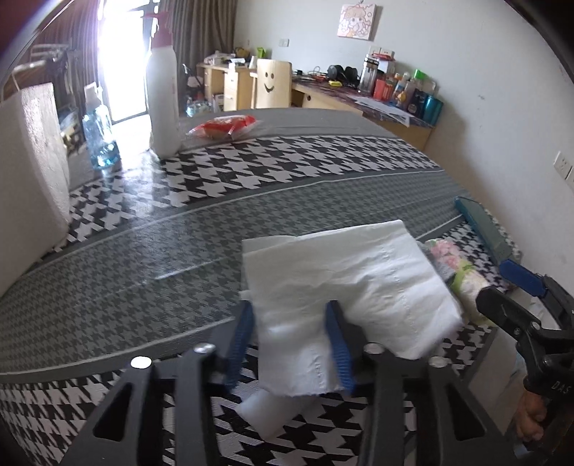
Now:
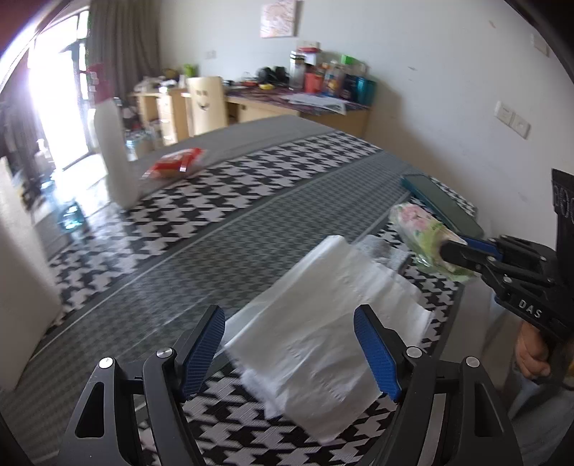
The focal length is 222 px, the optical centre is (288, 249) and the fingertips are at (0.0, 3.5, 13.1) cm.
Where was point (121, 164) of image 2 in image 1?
[167, 113]
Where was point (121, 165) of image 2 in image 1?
[167, 114]
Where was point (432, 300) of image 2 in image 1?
[462, 336]
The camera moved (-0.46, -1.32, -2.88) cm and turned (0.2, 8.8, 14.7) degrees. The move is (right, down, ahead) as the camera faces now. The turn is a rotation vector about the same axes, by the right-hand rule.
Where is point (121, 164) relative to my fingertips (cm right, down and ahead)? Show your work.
Same point in image 1: (167, 113)
Lens distortion: too large to triangulate
Depth ≈ 19.2 cm
Right of the camera ≈ -19.9 cm
Down from the camera ≈ -10.1 cm
From the fingertips = (right, down, depth) - fingertips = (-19.9, -10.1, 19.2) - (0.0, 3.5, 13.1) = (-19.9, -13.6, 6.1) cm
Between the fingers? no
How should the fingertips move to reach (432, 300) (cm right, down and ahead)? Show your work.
Same point in image 1: (462, 336)
Lens distortion: large, but it mostly cancels out here
Corrected for the turn = (462, 336) rotated by (-0.2, -8.8, -14.7) degrees = (427, 290)
Shift in y = 290 - 300 = -10 px
Pixels from centre = 290 - 249 = 41 px
Depth = (focal length · move down - pixels from centre · move ahead) / shift = (222 · (-1.32) - 41 · (-2.88)) / (-10) = (-293.04 - (-118.08)) / (-10) = -174.96 / (-10) = 17.5 cm
Right of the camera ≈ 13.7 cm
Down from the camera ≈ 4.9 cm
From the fingertips = (right, down, depth) - fingertips = (13.7, 4.9, 17.5) - (0.0, 3.5, 13.1) = (13.7, 1.4, 4.4) cm
Between the fingers? no
